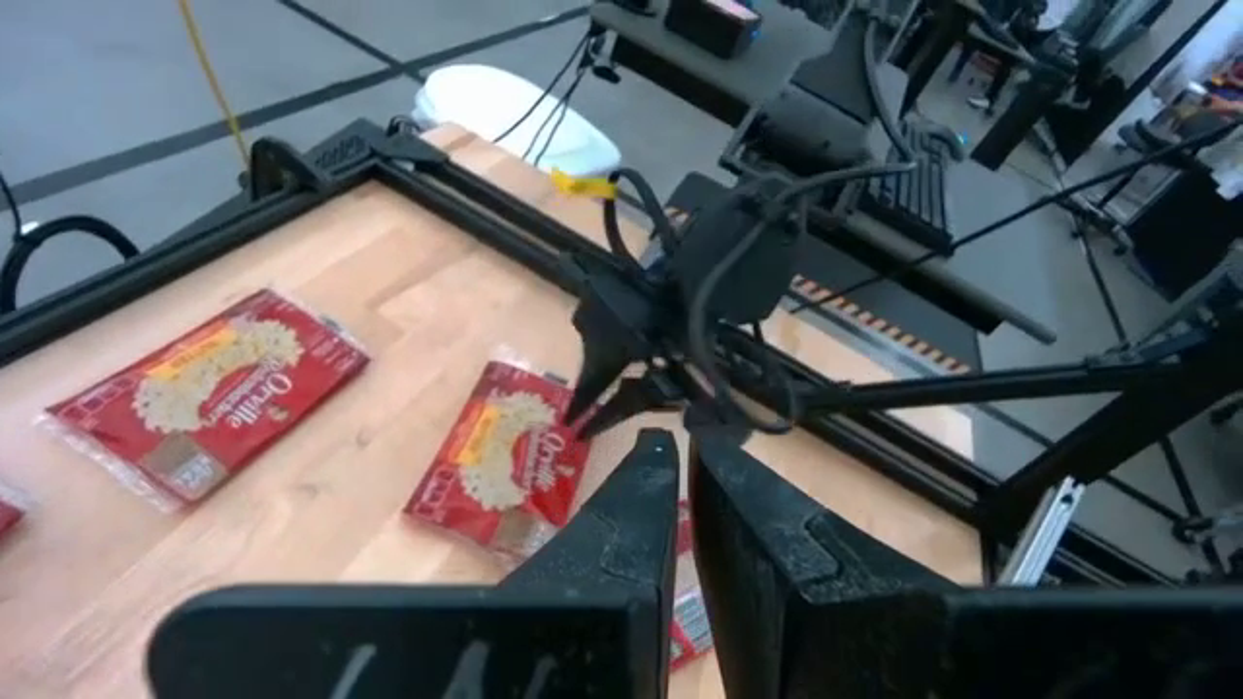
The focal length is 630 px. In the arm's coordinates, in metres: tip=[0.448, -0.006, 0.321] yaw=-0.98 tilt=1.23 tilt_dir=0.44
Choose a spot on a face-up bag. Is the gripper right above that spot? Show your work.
Face-up bag: at (216, 397)
Going straight down, the gripper lands: below the image
Gap right in the image: about -0.185 m
Gap up in the image: about 0.225 m
Image right, in the arm's axes = (cos(yaw), sin(yaw)) = (cos(-0.98), sin(-0.98)) = (0.557, -0.830)
Image up, in the arm's axes = (-sin(yaw), cos(yaw)) = (0.830, 0.557)
Move = gap right * image right + gap up * image up = -0.185 * (0.557, -0.830) + 0.225 * (0.830, 0.557) = (0.084, 0.279) m
Target = tip + move = (0.448, -0.006) + (0.084, 0.279) = (0.532, 0.273) m
Distance to move = sqrt(0.084^2 + 0.279^2) = 0.291 m
Lined up (within 0.02 m)? 0.291 >= 0.02, so no
